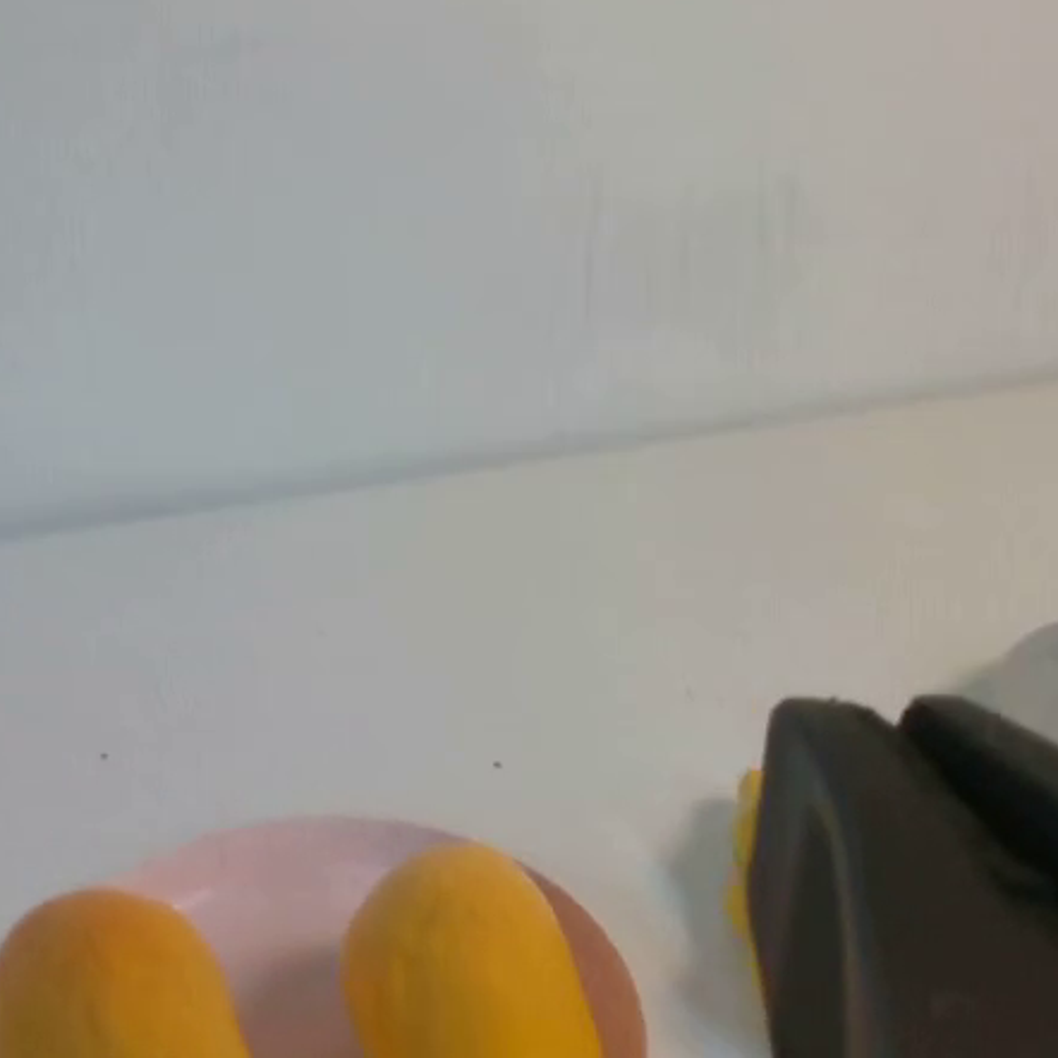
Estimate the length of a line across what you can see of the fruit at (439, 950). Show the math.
Physical size ≈ 6.1 cm
Edges: (345, 950), (568, 950)
Size in pixels = 568 − 345 = 223 px
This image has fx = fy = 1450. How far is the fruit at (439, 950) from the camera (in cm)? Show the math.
Distance = focal length × physical size / size in pixels = 1450 × 6.1 / 223 = 39.7 cm
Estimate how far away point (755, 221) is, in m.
0.83
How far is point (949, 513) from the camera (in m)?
0.76
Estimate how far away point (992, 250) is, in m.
0.90
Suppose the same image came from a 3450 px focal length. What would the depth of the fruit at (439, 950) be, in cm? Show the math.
Distance = focal length × physical size / size in pixels = 3450 × 6.1 / 223 = 94.4 cm
